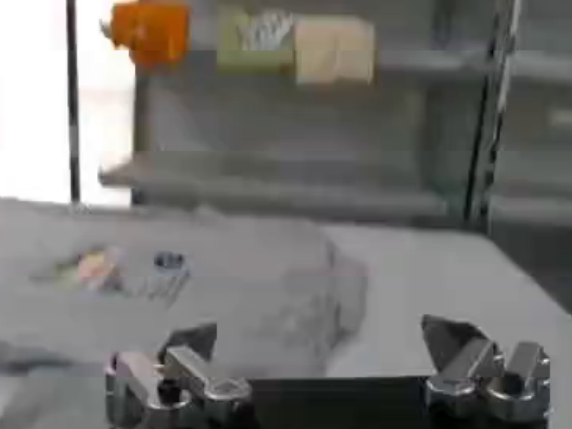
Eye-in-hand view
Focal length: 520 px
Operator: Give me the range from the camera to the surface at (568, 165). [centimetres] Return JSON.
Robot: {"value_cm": 144}
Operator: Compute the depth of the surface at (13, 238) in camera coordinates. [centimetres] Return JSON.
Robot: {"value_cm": 54}
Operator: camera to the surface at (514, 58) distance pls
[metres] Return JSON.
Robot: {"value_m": 1.13}
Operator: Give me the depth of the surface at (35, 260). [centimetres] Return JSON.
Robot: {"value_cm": 49}
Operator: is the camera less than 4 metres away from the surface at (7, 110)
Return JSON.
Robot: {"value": true}
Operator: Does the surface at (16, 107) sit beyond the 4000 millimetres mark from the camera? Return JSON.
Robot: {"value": false}
